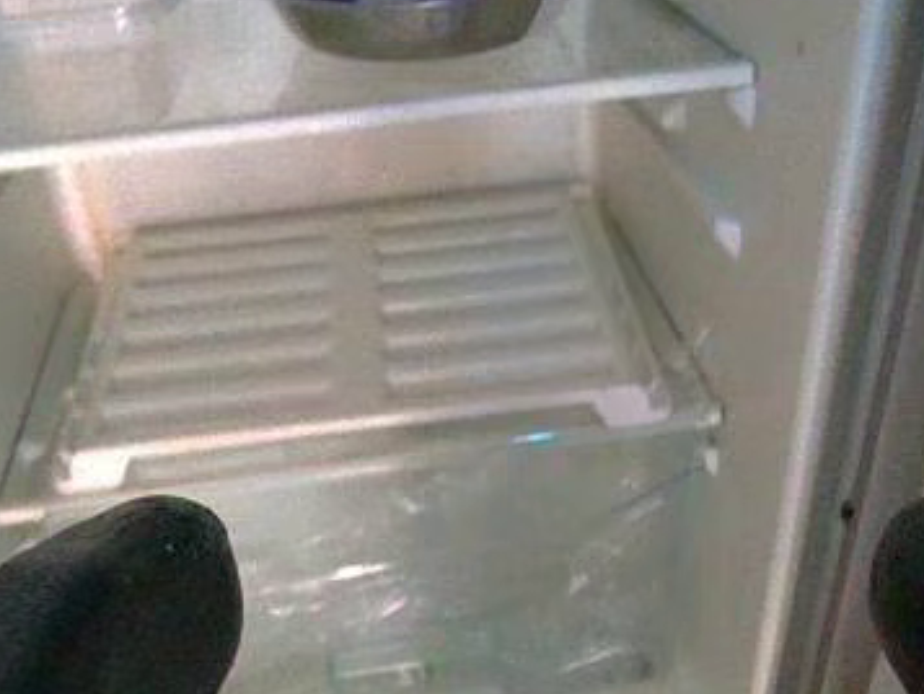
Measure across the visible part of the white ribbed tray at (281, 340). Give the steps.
Real span ≈ 30.1 cm
Endpoints: (82, 365), (626, 297)
Span in pixels = sqrt((626 - 82)^2 + (365 - 297)^2) = 548 px
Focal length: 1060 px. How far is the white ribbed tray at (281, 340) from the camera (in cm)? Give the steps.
Distance = focal length * real span / span in pixels = 1060 * 30.1 / 548 = 58.2 cm
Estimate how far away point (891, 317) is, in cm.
38.4
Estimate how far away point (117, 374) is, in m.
0.570
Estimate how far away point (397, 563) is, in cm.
61.5
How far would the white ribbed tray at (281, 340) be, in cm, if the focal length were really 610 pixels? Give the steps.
Distance = focal length * real span / span in pixels = 610 * 30.1 / 548 = 33.5 cm
